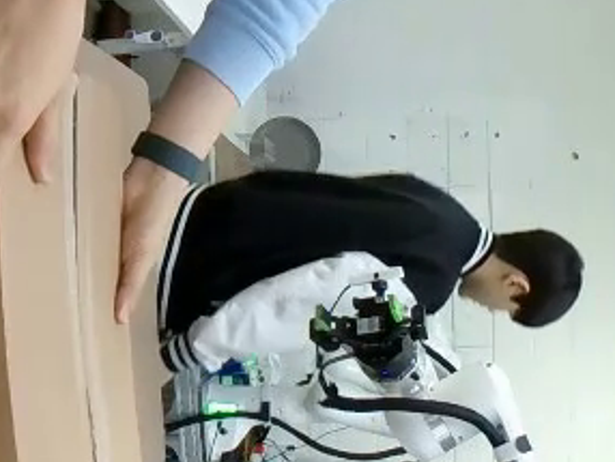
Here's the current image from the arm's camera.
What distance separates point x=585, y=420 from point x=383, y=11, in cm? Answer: Around 186.1 cm
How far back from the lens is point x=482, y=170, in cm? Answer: Around 302.1 cm
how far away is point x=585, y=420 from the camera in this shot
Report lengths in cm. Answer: Around 297.3 cm
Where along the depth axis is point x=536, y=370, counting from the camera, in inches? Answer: Around 118.3 in
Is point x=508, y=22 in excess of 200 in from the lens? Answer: No
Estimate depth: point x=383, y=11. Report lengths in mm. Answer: Around 3083 mm
